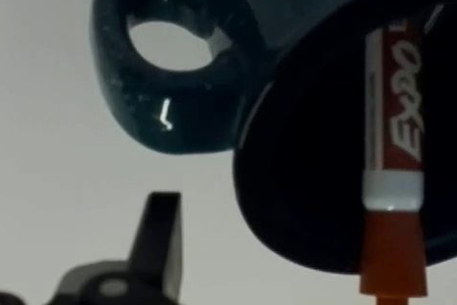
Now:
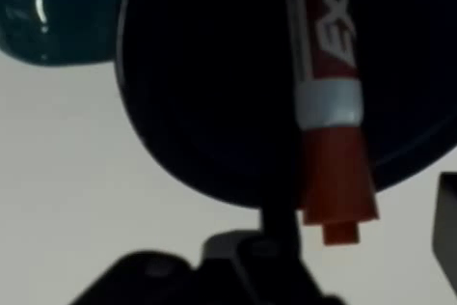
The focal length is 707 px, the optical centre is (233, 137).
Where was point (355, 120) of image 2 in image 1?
[415, 206]
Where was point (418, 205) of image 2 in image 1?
hidden
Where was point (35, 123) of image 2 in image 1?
[119, 153]
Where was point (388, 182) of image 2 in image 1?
[438, 253]
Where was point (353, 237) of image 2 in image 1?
out of view
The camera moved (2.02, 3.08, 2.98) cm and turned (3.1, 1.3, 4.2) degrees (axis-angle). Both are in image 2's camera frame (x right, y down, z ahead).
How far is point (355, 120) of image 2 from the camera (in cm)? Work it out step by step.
Same point in image 1: (415, 206)
Lens distortion: small
Without the rotation = (415, 206) rotated by (-3.1, -1.3, -4.2) degrees = (405, 231)
Disparity in y = 231 - 120 = 111 px
Pixels from centre = 231 - 137 = 94 px
Depth = (focal length * move down - pixels from centre * move ahead) / disparity = (707 * 3.08 - 94 * 2.98) / 111 = (2177.56 - 280.12) / 111 = 1897.44 / 111 = 17.1 cm
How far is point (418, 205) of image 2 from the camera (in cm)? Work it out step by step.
Same point in image 1: hidden, so can't triangulate
Estimated depth ~ 34.2 cm
